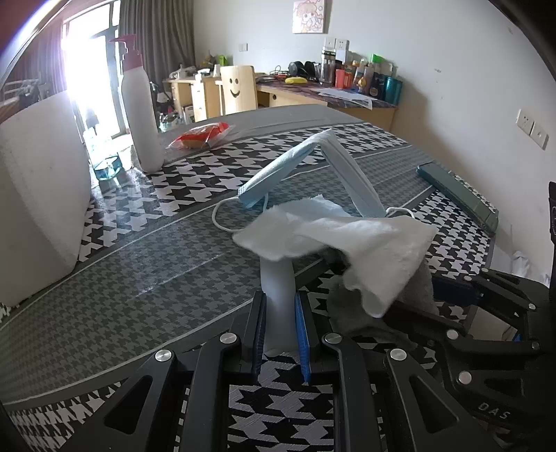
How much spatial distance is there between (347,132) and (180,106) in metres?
2.354

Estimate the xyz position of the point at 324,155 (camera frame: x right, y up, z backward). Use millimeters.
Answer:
(30, 58, -133)

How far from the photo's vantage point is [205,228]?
175 millimetres

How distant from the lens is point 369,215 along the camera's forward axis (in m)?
0.161

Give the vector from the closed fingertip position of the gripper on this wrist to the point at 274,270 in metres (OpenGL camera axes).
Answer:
(-0.003, 0.017, -0.003)

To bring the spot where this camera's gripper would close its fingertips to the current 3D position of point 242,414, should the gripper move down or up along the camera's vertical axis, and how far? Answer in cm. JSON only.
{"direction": "down", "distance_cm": 5.8}

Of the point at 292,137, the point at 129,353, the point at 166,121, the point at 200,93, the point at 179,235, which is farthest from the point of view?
the point at 166,121

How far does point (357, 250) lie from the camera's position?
91 mm

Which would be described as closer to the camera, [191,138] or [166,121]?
[191,138]

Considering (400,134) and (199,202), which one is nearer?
(199,202)

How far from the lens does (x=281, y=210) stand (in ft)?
0.478

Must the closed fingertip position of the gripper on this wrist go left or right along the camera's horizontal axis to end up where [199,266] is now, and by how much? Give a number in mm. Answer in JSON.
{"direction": "left", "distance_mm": 59}

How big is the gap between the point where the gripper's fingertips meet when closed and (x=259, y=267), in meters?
0.031

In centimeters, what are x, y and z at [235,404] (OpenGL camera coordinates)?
(-2.4, -8.8, -9.0)

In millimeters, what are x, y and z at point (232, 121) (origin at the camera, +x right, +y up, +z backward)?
(-93, 236, -365)

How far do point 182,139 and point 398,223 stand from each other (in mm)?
302

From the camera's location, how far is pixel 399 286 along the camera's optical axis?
0.278 ft

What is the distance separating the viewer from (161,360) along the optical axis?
62 mm

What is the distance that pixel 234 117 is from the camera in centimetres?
38.6

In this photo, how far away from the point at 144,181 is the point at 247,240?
0.190m

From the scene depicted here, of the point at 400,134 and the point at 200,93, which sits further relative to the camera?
the point at 200,93

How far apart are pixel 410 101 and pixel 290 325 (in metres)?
1.159

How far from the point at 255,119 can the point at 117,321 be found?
40.8 cm

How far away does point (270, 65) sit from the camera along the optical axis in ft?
4.291

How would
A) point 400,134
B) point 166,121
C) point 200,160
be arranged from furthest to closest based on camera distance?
1. point 166,121
2. point 400,134
3. point 200,160

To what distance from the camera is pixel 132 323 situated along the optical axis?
114 mm

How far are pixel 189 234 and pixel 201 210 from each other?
31mm
